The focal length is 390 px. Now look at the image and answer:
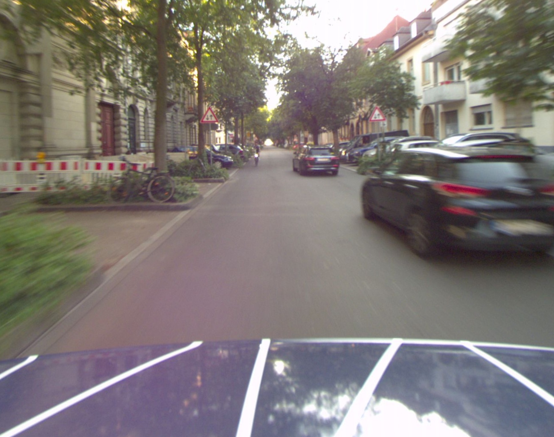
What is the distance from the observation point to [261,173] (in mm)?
21604

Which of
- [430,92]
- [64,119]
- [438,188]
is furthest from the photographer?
[430,92]

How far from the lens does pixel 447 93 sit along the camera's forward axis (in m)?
21.3

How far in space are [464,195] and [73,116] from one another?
54.1 feet

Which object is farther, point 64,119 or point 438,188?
point 64,119

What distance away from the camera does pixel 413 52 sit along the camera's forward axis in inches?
1104

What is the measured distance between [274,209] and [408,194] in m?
4.86

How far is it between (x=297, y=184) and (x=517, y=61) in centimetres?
895

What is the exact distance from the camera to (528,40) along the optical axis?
897 centimetres

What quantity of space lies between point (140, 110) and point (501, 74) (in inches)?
859

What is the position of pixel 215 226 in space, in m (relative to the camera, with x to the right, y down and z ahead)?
(-1.31, 0.13, 8.17)

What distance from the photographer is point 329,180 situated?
16740 mm

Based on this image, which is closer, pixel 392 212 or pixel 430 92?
pixel 392 212

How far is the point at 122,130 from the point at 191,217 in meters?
14.6

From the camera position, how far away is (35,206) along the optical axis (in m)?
9.80

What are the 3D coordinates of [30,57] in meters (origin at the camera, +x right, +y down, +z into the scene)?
(-8.96, -5.78, 12.94)

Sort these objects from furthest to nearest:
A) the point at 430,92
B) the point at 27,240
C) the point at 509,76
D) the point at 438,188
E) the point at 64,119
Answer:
the point at 430,92
the point at 64,119
the point at 509,76
the point at 438,188
the point at 27,240

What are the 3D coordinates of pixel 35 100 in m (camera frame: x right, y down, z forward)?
(-8.66, -4.20, 13.08)

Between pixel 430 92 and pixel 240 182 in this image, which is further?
pixel 430 92

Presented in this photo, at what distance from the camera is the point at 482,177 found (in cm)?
438

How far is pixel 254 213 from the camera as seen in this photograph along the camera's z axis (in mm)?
9591

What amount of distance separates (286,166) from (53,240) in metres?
22.9

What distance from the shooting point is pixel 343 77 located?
29631 mm
